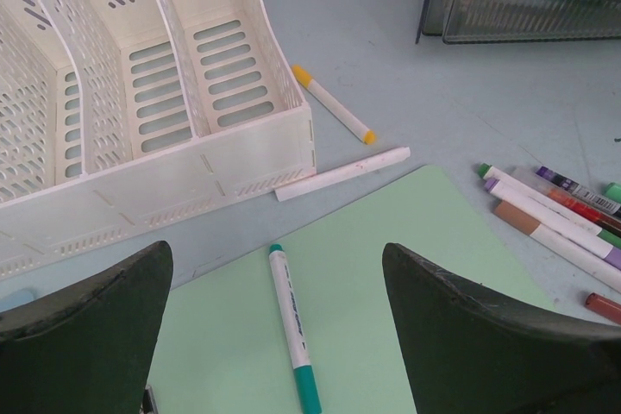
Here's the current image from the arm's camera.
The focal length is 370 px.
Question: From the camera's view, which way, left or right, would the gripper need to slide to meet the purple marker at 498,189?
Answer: right

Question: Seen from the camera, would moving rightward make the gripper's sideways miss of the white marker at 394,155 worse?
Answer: no

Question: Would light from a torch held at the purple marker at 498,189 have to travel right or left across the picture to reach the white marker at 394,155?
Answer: left

